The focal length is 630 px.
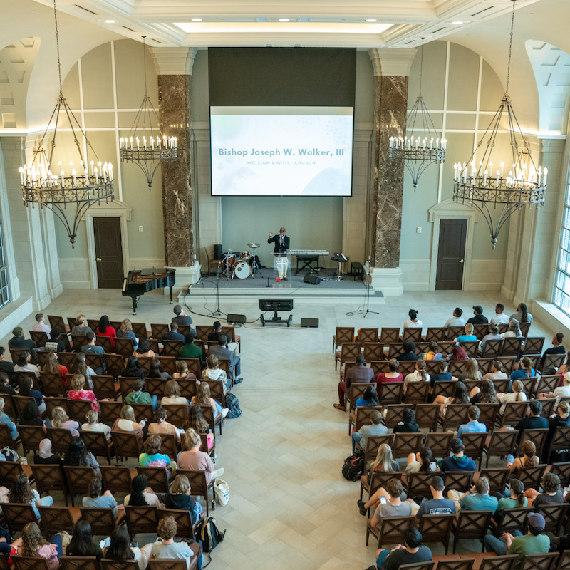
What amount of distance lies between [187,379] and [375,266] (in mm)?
9159

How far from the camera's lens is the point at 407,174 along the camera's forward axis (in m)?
18.4

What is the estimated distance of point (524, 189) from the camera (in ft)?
30.5

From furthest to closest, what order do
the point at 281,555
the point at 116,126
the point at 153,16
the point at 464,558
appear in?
the point at 116,126 → the point at 153,16 → the point at 281,555 → the point at 464,558

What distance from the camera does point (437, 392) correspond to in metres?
10.6

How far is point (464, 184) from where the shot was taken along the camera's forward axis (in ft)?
32.3

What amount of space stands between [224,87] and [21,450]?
1149 cm

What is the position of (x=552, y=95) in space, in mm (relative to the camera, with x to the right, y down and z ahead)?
(6546, -4646, 15445)

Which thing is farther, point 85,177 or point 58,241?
point 58,241

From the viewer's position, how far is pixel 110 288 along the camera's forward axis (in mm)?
19172

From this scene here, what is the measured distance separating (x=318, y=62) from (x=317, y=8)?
679 centimetres

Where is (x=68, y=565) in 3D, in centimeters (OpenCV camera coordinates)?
(-216, 279, 629)

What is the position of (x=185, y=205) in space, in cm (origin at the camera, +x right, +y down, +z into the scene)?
(-283, -226, 1795)

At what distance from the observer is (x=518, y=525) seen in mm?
7422

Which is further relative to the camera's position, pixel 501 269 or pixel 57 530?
pixel 501 269

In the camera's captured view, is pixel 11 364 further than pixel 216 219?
No

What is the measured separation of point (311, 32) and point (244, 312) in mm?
7433

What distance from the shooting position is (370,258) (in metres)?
18.6

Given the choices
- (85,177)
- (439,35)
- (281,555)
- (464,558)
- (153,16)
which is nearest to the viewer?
(464,558)

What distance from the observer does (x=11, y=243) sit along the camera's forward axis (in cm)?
1673

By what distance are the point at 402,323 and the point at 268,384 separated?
500cm

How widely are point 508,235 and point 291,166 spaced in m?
6.80

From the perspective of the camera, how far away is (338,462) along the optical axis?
987 centimetres
